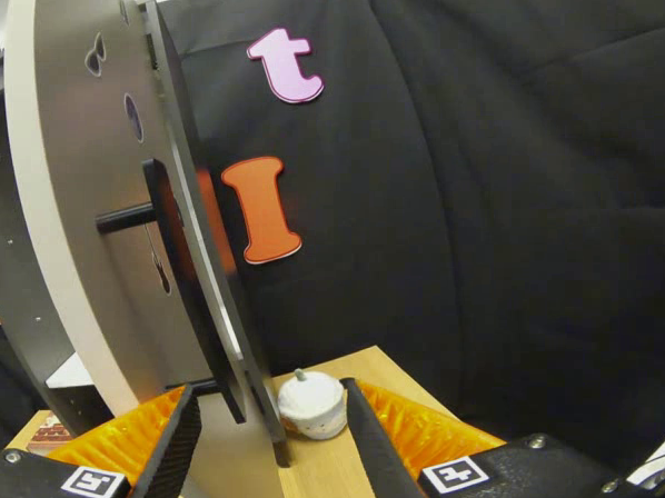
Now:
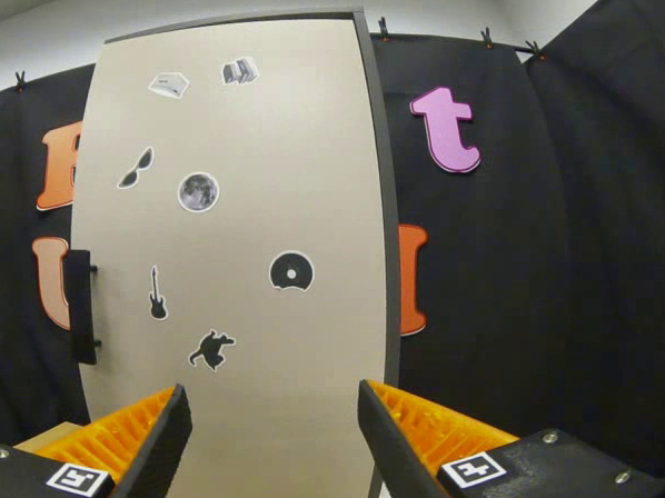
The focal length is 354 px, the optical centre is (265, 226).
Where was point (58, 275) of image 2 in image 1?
out of view
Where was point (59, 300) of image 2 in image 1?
out of view
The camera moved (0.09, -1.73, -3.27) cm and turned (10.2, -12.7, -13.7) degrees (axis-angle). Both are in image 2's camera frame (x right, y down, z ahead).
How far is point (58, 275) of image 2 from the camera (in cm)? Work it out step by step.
Same point in image 1: out of view, so can't triangulate
Estimated depth ≈ 74.2 cm
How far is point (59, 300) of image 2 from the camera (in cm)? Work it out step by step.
Same point in image 1: out of view, so can't triangulate
Estimated depth ≈ 73.8 cm
